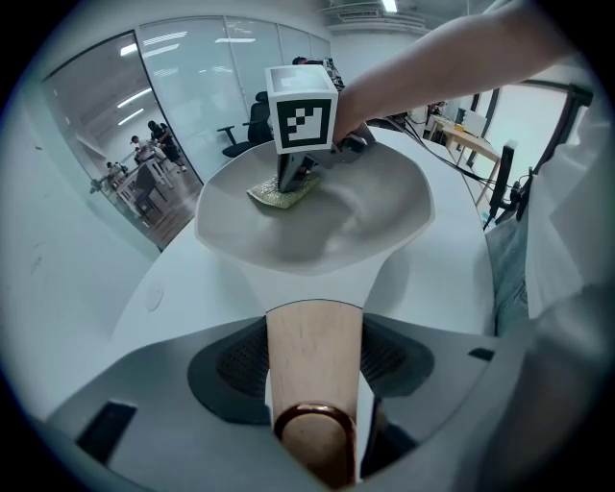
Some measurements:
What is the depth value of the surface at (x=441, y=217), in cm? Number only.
22.6

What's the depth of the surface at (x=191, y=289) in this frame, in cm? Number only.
20.1

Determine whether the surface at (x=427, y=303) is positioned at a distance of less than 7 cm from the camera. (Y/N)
N

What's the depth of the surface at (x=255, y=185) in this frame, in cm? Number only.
27.2

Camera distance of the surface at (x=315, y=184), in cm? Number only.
27.9

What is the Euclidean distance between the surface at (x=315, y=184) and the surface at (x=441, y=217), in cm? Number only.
26.3

